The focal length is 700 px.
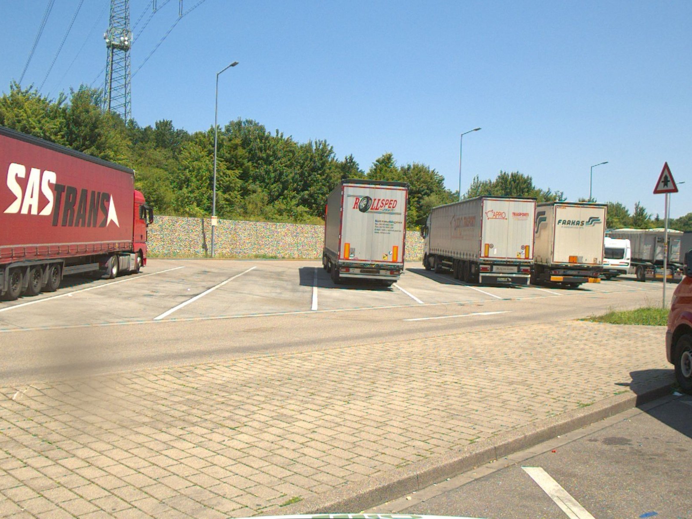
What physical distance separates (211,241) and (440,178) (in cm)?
3276

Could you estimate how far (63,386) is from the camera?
6819 millimetres

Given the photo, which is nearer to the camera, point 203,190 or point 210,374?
point 210,374

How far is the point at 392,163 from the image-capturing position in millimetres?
70691

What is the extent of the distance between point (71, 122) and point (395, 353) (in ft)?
130

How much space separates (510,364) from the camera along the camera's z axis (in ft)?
30.3

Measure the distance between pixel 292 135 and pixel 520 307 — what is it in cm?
4078

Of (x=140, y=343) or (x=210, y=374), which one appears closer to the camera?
(x=210, y=374)

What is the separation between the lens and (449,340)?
11371 millimetres

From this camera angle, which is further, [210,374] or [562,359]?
[562,359]

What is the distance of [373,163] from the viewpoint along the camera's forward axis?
71.0 meters

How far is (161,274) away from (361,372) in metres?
23.0

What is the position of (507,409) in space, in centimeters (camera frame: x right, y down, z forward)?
(155, 138, 678)

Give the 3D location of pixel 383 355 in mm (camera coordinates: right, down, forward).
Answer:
(508, 1243, 9526)

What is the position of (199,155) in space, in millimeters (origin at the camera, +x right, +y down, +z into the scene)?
(-11003, -7418, 51977)

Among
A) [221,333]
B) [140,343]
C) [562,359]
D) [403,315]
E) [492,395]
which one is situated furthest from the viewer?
[403,315]

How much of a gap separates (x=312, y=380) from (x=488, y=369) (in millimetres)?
2480

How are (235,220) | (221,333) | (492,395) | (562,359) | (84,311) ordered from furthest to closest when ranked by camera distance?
(235,220), (84,311), (221,333), (562,359), (492,395)

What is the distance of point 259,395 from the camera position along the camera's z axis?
678cm

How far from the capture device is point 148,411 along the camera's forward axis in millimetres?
5937

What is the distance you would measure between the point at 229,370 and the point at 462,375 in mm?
2729

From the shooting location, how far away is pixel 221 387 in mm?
7079

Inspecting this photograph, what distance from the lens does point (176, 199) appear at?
49.5 m
